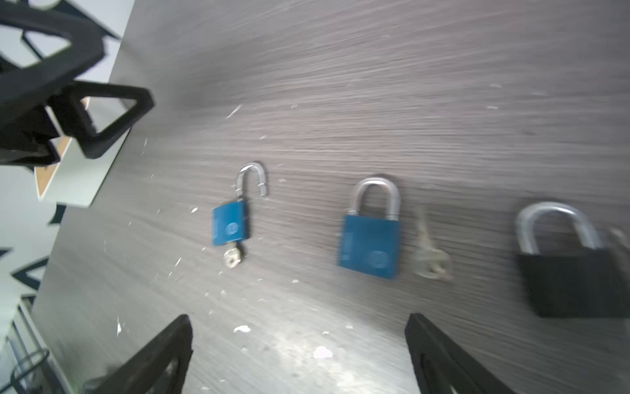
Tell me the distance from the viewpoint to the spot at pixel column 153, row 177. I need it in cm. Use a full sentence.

Along the camera's viewing axis, the spot at pixel column 153, row 177 is 31.2cm out.

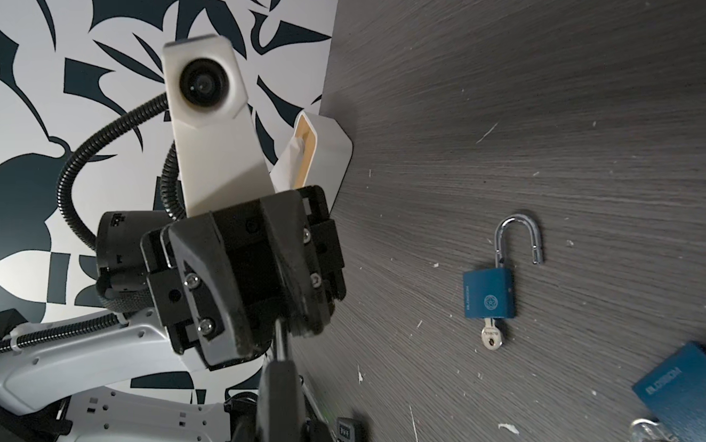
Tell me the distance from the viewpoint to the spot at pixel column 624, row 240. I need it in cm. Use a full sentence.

Along the camera's viewing axis, the spot at pixel column 624, row 240 is 23.7cm out.

